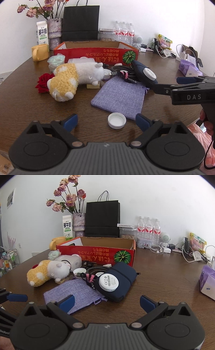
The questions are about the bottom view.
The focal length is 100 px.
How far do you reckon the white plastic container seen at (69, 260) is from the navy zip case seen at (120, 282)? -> approx 18.9 centimeters
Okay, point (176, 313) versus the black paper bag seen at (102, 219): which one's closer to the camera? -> Pretty sure it's point (176, 313).
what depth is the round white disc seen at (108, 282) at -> Roughly 19.9 centimeters.
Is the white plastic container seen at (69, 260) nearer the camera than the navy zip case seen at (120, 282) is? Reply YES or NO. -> NO
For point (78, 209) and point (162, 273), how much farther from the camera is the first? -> Estimated 36.2 centimeters.
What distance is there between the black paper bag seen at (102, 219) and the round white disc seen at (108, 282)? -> I get 59.8 centimeters.
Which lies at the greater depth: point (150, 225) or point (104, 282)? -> Point (150, 225) is the more distant one.
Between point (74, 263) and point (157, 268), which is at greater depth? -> Looks like point (157, 268).
